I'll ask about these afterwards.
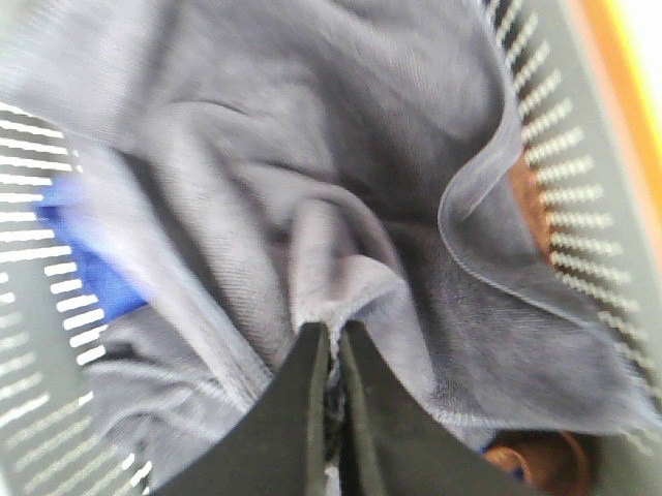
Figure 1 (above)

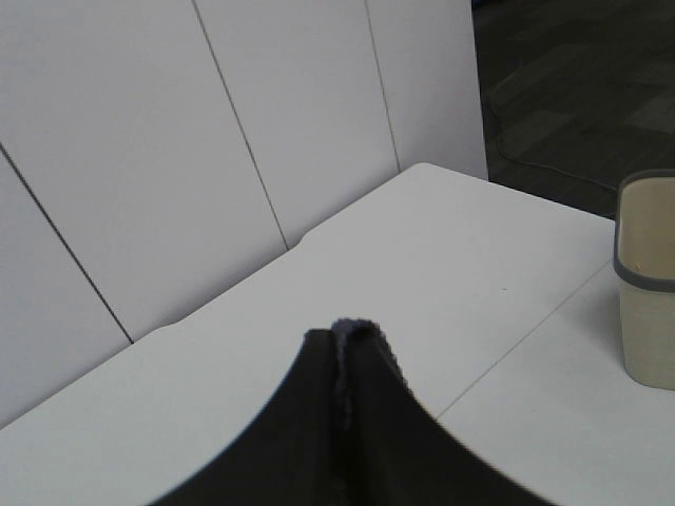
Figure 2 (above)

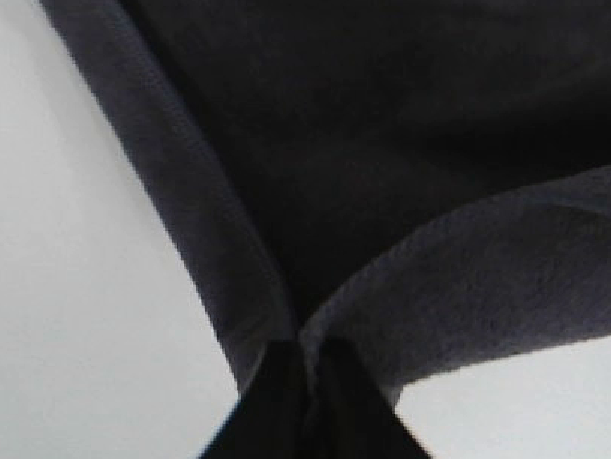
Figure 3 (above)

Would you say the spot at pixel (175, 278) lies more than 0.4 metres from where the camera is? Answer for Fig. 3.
no
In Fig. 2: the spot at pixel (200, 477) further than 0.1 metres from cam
no
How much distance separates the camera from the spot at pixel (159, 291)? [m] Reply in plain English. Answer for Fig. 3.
Roughly 0.258 metres from the viewpoint.
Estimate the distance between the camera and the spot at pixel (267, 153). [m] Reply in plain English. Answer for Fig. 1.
About 0.269 metres.
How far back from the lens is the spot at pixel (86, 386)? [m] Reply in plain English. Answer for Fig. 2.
I'd say 1.038 metres.
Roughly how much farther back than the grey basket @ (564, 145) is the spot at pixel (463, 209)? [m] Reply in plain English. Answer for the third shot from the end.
About 0.033 metres.
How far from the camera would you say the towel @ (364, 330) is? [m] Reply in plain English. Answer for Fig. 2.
0.116 metres or so.
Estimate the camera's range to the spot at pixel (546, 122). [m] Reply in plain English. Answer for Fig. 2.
Its depth is about 2.840 metres.
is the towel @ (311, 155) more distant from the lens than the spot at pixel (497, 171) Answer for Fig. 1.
yes
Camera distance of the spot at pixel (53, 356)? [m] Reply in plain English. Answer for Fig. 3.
Looks like 0.260 metres.
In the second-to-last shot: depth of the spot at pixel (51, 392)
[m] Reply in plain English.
It's 1.048 metres away.
